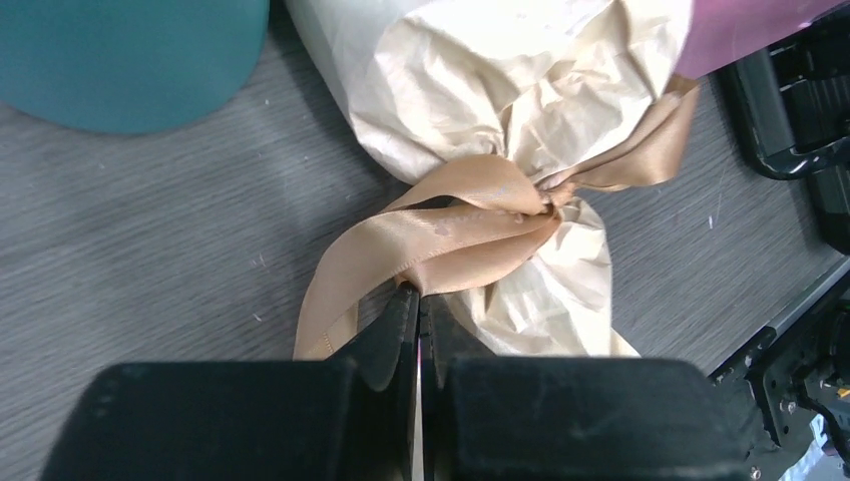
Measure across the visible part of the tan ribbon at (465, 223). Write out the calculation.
True span ≈ 14.8 cm
Endpoints: (304, 295), (688, 126)
Span in the image = √((688 − 304)² + (295 − 126)²) = 420 px
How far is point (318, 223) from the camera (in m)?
0.181
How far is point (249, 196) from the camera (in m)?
0.169
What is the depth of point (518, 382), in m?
0.034
